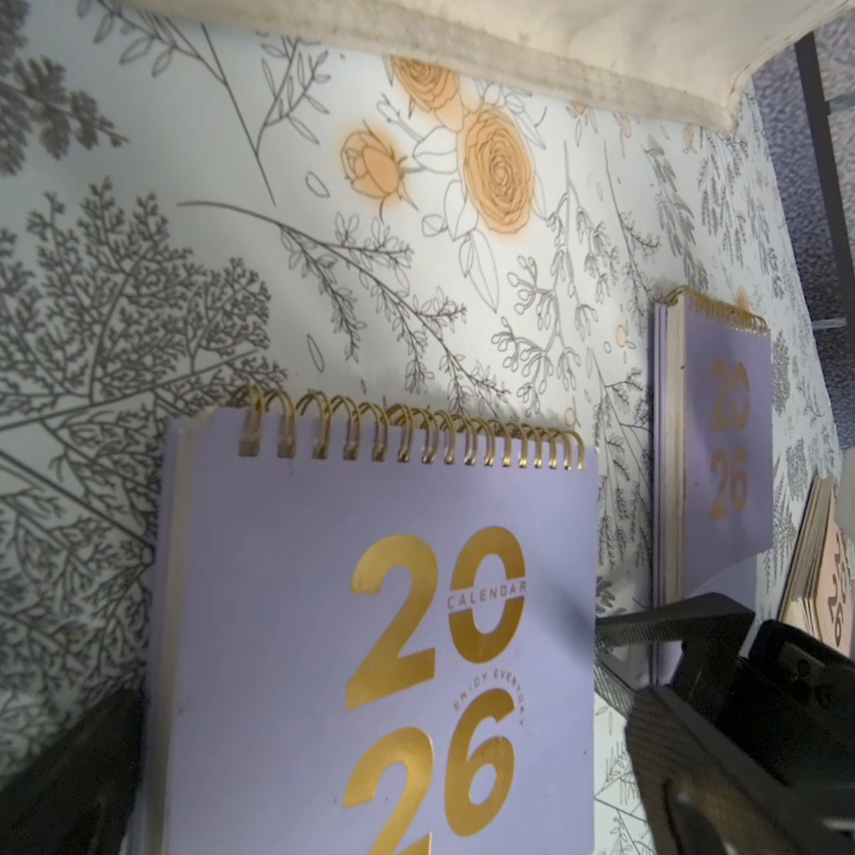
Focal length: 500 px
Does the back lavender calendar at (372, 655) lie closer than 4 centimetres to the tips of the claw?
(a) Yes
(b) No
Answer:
(a)
